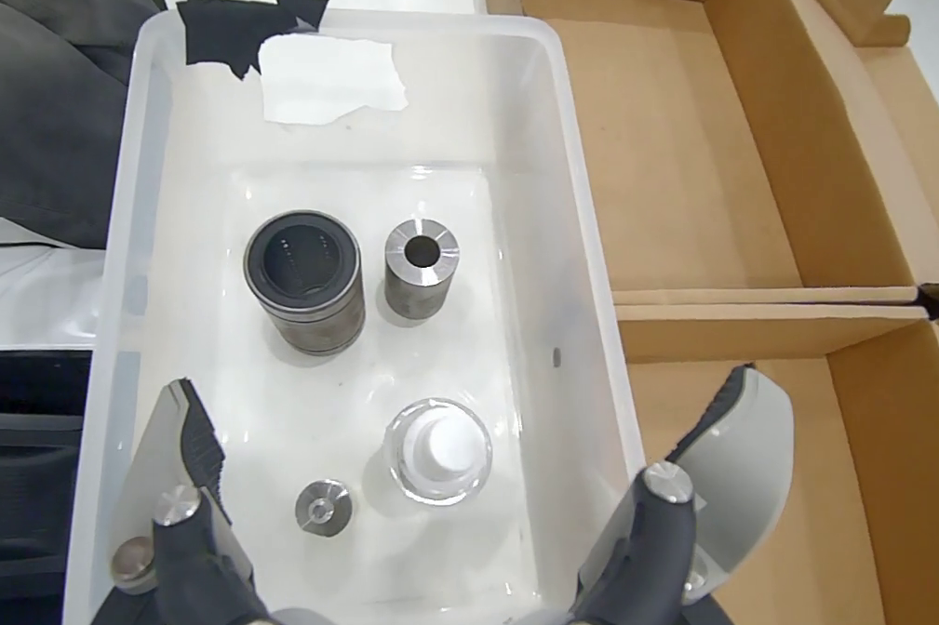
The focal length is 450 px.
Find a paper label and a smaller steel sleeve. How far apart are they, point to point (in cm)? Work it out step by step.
Paper label: pixel (332, 76), depth ≈ 23.0 cm
Smaller steel sleeve: pixel (421, 268), depth ≈ 22.4 cm
Offset across the image ≈ 11.3 cm
Depth offset = 23.0 − 22.4 = 0.6 cm
Distance = √(offset across the image² + depth offset²) = √(11.3² + 0.6²) = 11.3 cm
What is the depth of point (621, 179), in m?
0.313
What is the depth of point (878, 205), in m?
0.254
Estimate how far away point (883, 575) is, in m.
0.250
